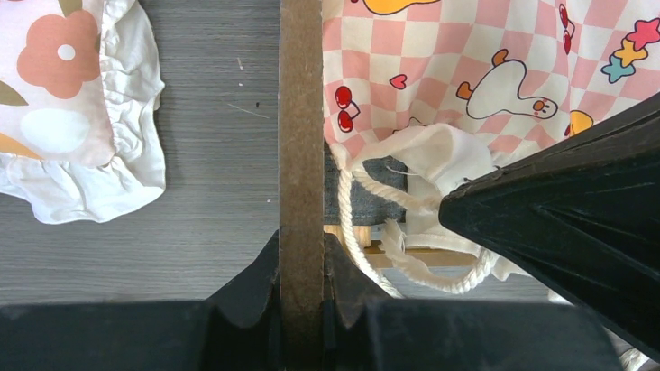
[request] Suppose the picture is shown in a mirror. Does the floral pillow near column 46, row 86 then appear on the left?
[reply] no
[request] On a centred gripper, which side is a bumper pad against the floral pillow near column 46, row 86 least needed, right or left?
[reply] right
